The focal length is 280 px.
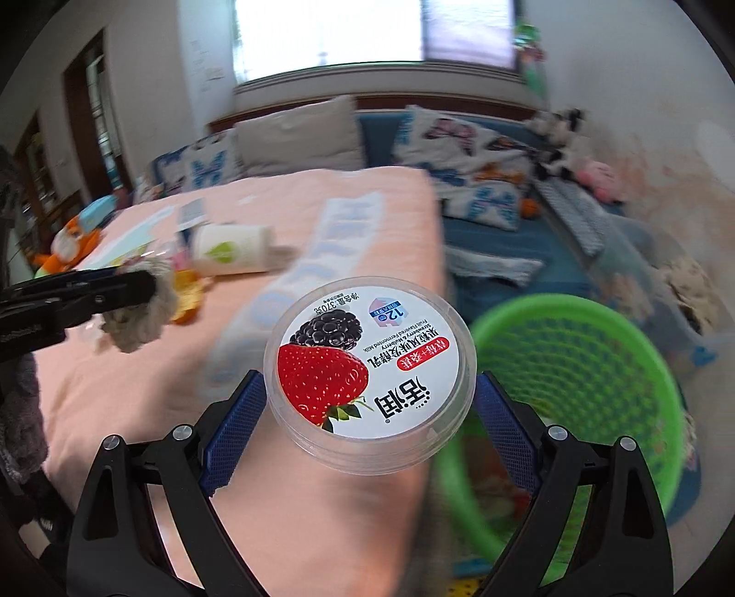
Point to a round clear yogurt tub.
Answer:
(370, 372)

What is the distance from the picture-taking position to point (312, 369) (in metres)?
0.11

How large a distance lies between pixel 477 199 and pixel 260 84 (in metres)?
1.76

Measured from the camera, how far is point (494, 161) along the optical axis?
0.97 m

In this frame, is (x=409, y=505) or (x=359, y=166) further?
(x=359, y=166)

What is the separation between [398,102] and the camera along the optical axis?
1.23 m

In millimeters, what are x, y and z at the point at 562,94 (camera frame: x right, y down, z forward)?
(965, -1013, 894)

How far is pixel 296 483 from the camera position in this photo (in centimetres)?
15.0

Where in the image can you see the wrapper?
[143, 312]

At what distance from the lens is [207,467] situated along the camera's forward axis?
5.9cm

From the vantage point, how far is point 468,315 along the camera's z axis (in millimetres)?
649

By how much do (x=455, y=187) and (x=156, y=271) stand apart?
1.06m

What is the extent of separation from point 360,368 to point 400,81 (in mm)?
1984

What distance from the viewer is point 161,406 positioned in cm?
18.7

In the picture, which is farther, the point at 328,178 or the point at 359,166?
the point at 359,166

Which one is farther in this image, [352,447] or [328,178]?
[328,178]

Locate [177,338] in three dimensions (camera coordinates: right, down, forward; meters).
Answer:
(-0.202, 0.044, 0.245)

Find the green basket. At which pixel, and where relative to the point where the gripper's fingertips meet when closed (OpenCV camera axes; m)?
(574,368), offset (0.250, 0.052, 0.144)

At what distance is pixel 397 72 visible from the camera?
141.9cm

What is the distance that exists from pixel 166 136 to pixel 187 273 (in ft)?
5.91
